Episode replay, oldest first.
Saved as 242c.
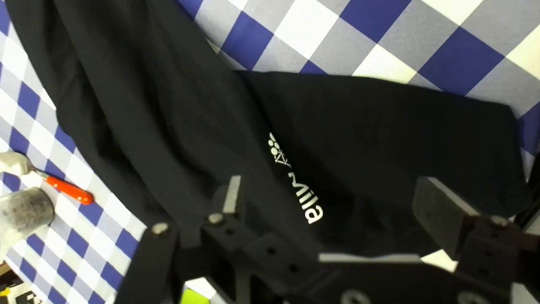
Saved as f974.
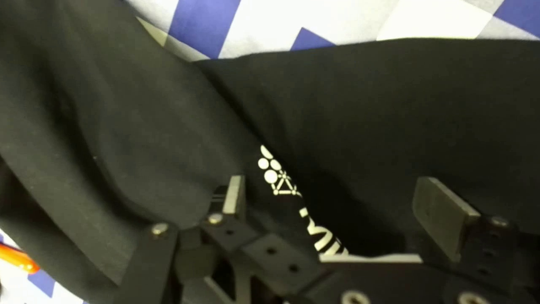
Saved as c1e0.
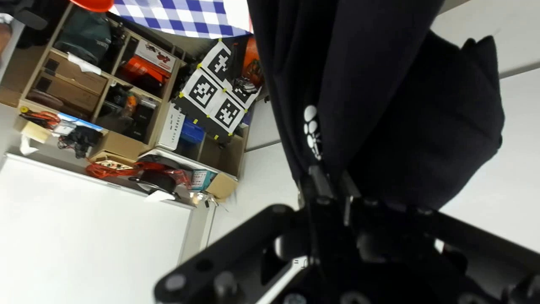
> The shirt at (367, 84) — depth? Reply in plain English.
Estimated at 13.0 cm.
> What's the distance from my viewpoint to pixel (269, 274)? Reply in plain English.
Around 11.6 cm.
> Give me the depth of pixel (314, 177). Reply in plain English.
Roughly 15.7 cm from the viewpoint.
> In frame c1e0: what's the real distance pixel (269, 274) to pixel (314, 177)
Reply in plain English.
I get 5.7 cm.
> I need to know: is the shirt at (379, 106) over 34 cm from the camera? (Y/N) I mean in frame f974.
N
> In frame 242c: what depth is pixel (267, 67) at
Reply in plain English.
It's about 30.1 cm away.
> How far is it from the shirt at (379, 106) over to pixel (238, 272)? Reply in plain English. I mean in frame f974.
approx 11.4 cm
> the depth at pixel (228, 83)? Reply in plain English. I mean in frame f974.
Estimated at 19.1 cm.
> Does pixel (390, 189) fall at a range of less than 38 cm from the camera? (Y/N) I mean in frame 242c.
Y
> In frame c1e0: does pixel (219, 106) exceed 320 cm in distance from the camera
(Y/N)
N
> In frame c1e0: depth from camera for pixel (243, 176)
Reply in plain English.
Depth: 233.3 cm.
